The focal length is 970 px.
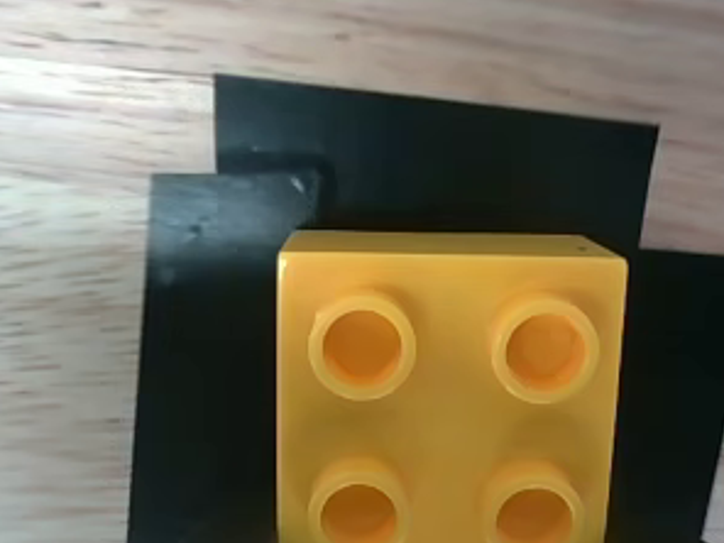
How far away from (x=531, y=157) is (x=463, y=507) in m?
0.041

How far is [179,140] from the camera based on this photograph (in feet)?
0.364

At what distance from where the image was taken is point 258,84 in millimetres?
110

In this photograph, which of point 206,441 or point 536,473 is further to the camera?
point 206,441

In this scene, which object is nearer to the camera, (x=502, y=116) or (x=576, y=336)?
(x=576, y=336)

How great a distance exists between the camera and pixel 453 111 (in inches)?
4.34

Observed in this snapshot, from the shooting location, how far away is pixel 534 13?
109mm

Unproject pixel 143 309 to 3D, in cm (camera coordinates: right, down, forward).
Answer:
(-2.6, 0.5, 11.4)

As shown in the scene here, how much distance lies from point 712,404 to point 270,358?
53mm

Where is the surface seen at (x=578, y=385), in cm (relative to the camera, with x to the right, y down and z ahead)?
(2.0, 1.0, 8.7)

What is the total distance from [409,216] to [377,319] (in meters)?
0.025

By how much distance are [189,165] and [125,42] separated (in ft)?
0.049

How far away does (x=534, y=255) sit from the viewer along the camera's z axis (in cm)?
9.2

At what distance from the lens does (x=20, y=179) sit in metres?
0.112

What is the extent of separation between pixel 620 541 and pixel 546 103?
0.049 metres

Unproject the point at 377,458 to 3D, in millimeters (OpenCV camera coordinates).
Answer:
(1, 18, 91)

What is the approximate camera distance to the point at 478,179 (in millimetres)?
111

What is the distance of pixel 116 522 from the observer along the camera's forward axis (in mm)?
118

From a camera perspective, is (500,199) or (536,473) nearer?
(536,473)

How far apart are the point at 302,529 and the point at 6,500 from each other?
4.6cm

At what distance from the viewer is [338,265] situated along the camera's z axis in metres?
0.090
